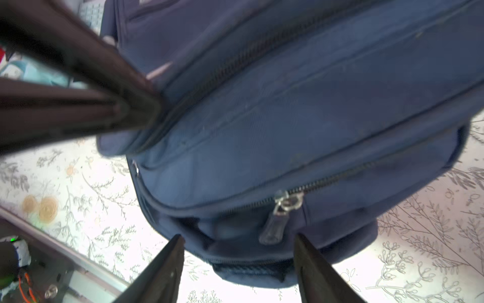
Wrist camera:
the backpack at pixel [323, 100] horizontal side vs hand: Right
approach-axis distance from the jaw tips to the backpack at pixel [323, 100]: 0.006 m
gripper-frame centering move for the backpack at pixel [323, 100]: 0.034 m to the right, 0.073 m up
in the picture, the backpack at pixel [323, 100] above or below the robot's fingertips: Above
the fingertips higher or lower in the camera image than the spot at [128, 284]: Higher
